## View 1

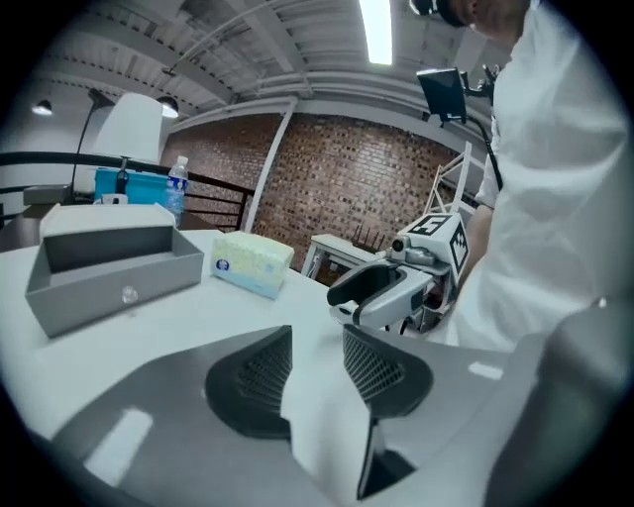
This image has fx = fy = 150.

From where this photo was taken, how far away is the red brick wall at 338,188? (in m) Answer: 1.81 m
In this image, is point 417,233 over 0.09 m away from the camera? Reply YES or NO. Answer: YES
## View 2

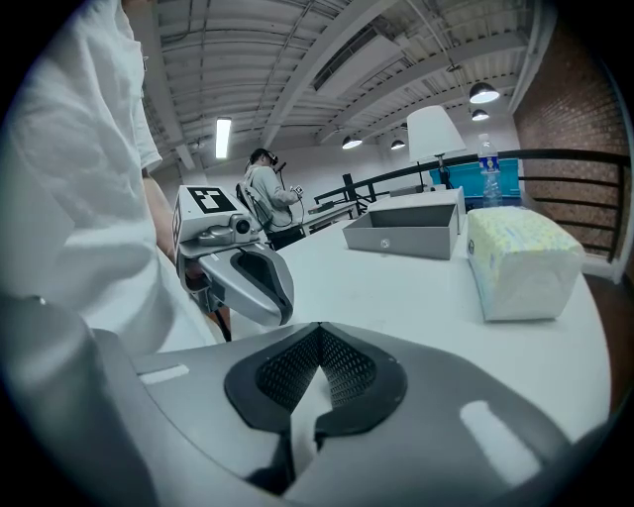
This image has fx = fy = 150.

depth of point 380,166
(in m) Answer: 4.09 m
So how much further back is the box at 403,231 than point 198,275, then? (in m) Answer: 0.10 m
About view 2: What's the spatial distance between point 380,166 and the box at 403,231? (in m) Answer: 4.95 m
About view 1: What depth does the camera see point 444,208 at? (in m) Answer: 1.14 m
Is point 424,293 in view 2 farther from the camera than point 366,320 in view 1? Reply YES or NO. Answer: YES
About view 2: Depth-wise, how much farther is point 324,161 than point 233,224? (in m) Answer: 3.41 m
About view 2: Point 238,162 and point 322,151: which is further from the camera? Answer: point 322,151
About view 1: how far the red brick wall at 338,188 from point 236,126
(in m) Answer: 2.55 m
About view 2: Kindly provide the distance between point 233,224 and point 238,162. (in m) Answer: 3.86 m
